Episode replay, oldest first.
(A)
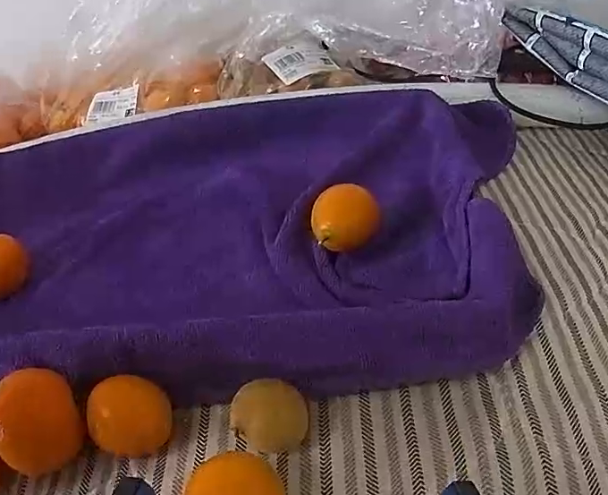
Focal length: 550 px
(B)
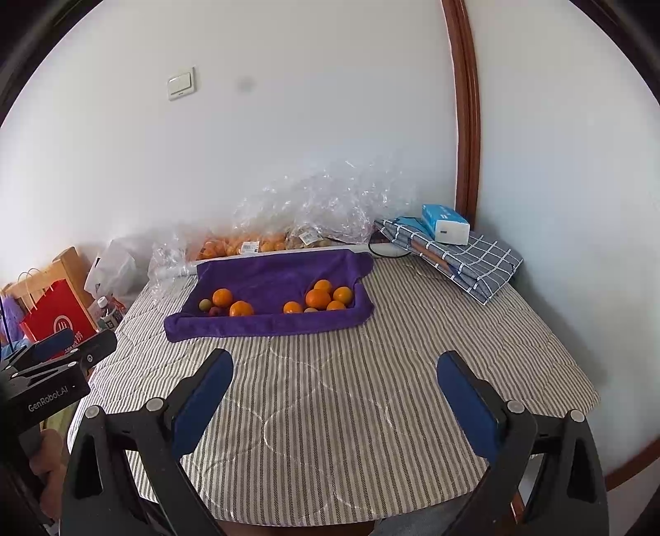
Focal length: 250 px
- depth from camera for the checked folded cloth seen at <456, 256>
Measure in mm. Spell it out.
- Four hundred eighty millimetres.
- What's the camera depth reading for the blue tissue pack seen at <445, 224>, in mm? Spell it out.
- Five hundred thirty millimetres.
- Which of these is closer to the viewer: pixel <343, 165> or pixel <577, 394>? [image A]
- Pixel <577, 394>.
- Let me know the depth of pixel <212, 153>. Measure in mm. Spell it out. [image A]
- Three hundred fifty-eight millimetres.
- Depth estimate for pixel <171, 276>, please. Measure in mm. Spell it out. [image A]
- Two hundred seventy-six millimetres.
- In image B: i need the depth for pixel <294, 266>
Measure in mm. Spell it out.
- Five hundred fifty-six millimetres.
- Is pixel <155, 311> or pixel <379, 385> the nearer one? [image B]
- Pixel <379, 385>.
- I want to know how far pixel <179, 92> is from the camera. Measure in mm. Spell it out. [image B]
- Four hundred fifty-eight millimetres.
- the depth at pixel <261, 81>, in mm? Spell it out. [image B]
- Four hundred ninety-two millimetres.
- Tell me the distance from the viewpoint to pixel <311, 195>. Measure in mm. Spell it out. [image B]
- Six hundred thirty-six millimetres.
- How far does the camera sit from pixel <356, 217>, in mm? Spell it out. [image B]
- Five hundred seventy-four millimetres.
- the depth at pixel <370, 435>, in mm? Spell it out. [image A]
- One hundred ninety-three millimetres.
